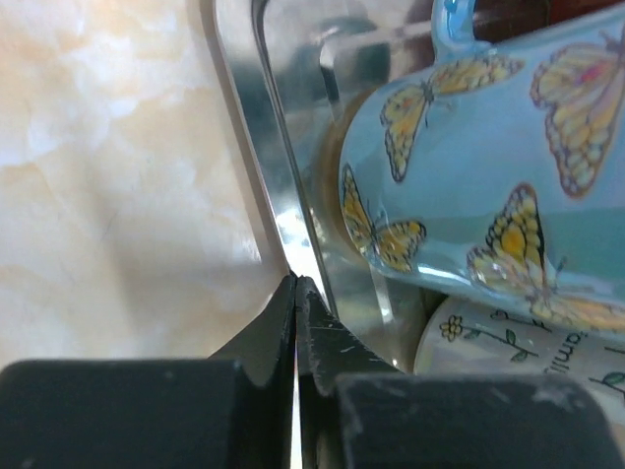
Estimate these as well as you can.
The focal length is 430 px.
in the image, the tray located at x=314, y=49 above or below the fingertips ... above
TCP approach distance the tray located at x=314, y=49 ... 7.1 cm
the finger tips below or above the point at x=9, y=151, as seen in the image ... below
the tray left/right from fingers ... right by 0.6 cm
